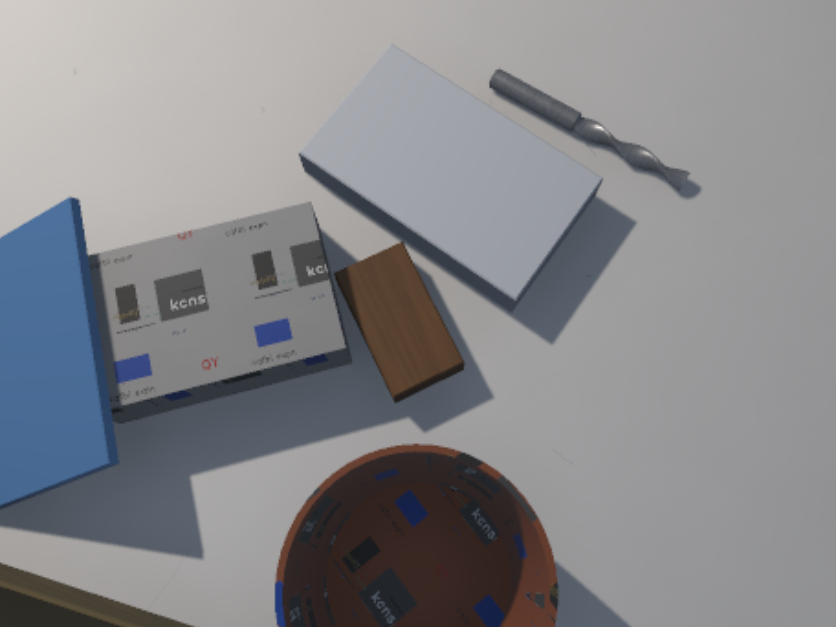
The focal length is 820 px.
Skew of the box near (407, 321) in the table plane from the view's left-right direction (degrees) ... 64°
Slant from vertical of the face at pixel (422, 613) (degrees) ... 90°
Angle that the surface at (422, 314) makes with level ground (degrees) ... 0°
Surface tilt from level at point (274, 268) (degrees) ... 0°
